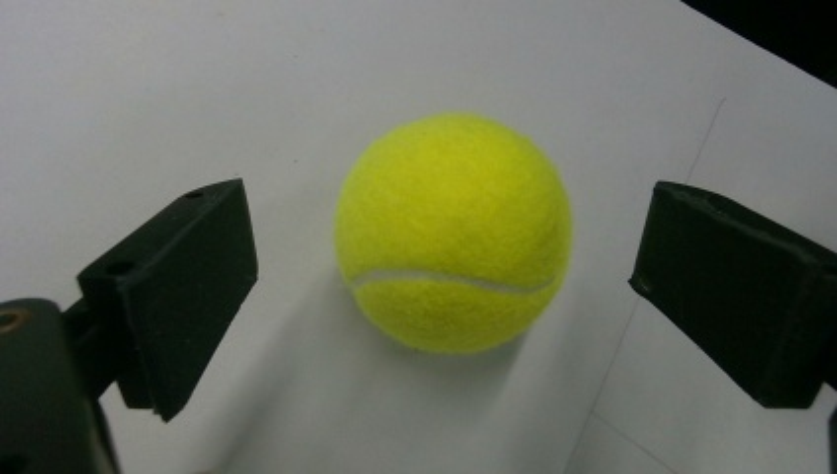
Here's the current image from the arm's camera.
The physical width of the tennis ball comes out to 2.3 in.
